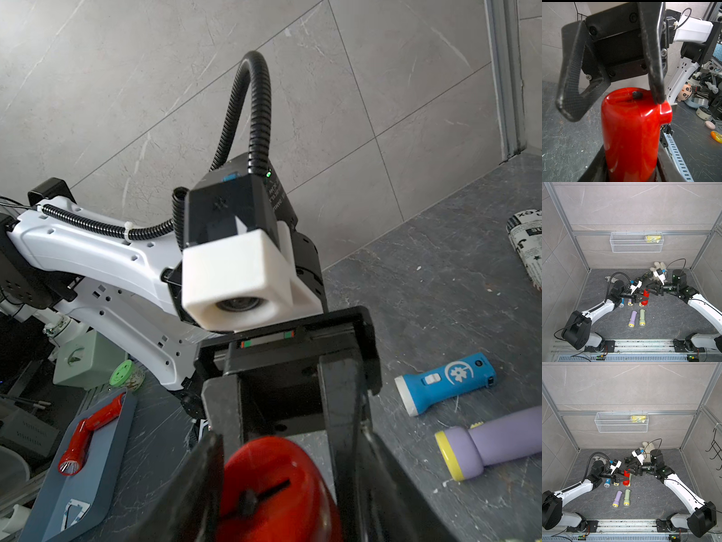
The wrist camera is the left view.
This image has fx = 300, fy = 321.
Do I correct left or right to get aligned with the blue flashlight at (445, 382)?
Right!

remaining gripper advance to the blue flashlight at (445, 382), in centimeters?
I'd say 22.2 centimeters.

